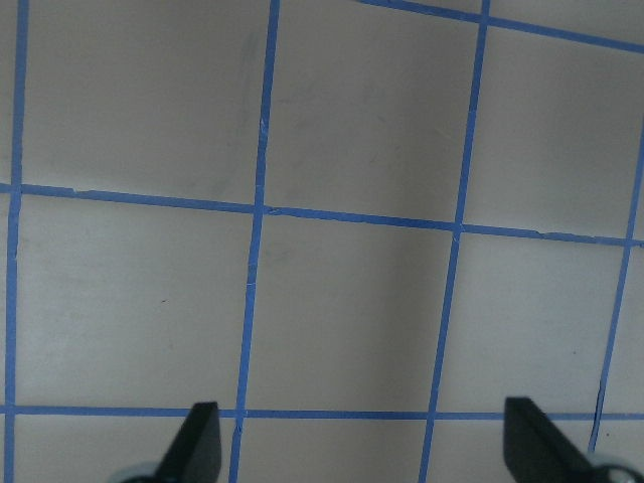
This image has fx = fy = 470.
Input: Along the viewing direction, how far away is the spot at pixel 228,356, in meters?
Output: 0.519 meters
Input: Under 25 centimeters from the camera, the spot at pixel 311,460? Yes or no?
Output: no
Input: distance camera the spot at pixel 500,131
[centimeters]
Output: 54.1 centimeters
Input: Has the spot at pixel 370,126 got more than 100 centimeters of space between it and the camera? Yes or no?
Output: no
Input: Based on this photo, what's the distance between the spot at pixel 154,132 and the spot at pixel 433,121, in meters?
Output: 0.302 meters
